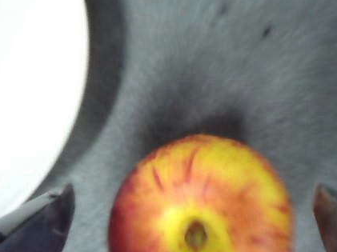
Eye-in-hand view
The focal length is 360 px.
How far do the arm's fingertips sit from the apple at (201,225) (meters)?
That's about 0.018 meters.
